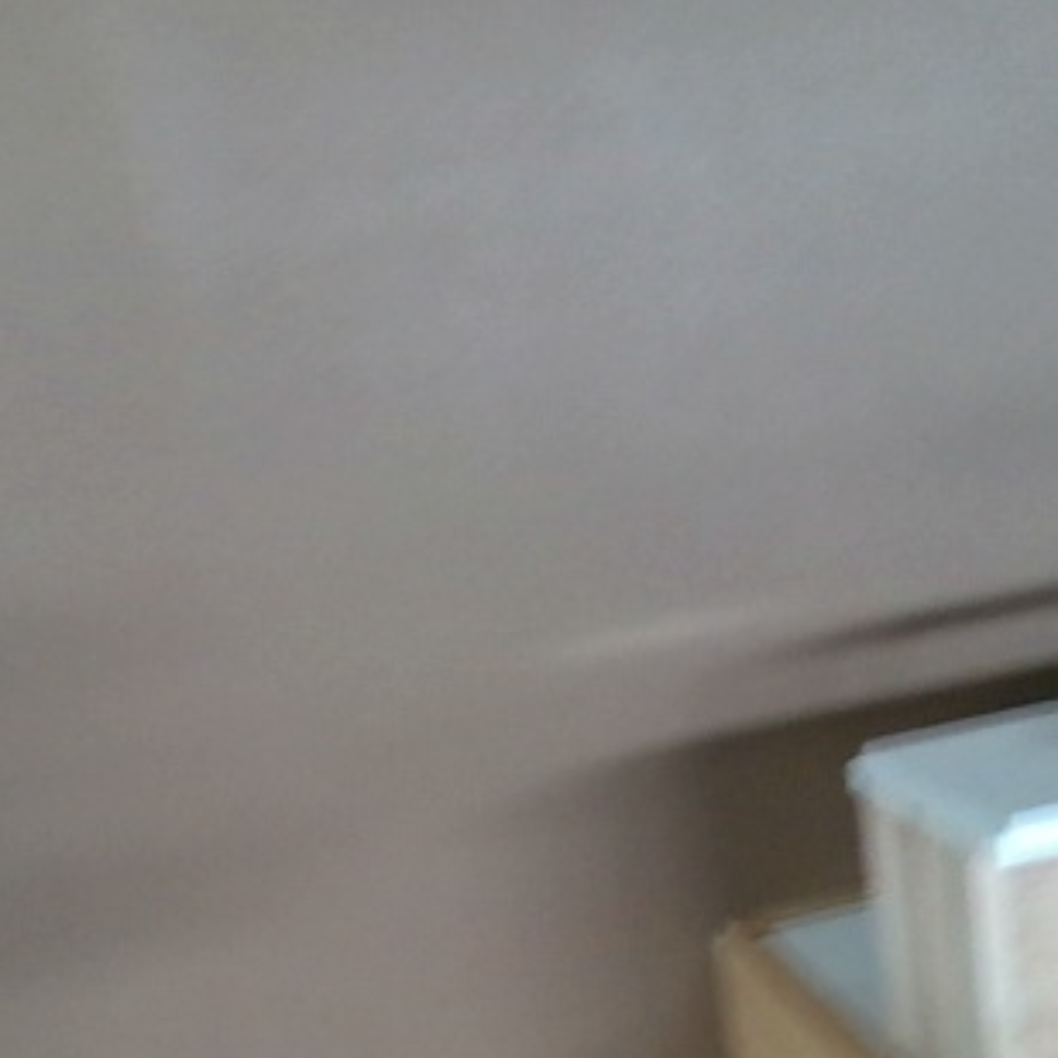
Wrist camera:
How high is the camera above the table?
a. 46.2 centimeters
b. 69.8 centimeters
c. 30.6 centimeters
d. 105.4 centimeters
a
